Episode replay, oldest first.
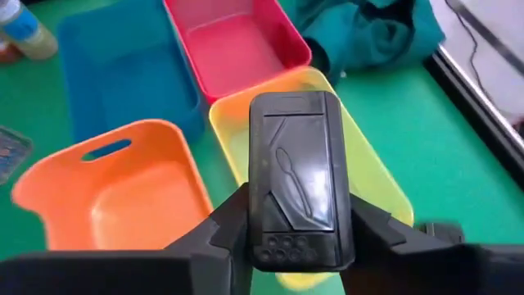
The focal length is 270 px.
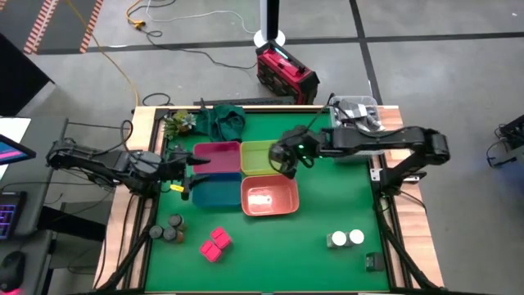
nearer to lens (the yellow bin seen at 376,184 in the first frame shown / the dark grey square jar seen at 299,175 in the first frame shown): The dark grey square jar.
